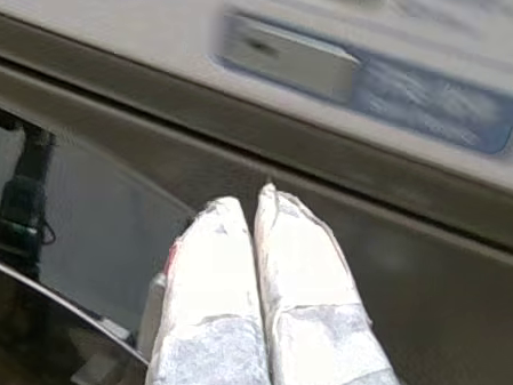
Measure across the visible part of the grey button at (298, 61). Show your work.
True size ≈ 2.9 cm
Opposite edges: (228, 38), (353, 80)
Size in pixels = √((353 - 228)² + (80 - 38)²) = 132 px
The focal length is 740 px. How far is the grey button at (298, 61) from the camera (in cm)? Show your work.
Distance = focal length × true size / size in pixels = 740 × 2.9 / 132 = 16.3 cm
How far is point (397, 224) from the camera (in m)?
0.17
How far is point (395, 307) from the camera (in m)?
0.17
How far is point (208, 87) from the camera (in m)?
0.17
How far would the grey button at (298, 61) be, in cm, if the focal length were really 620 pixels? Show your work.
Distance = focal length × true size / size in pixels = 620 × 2.9 / 132 = 13.6 cm
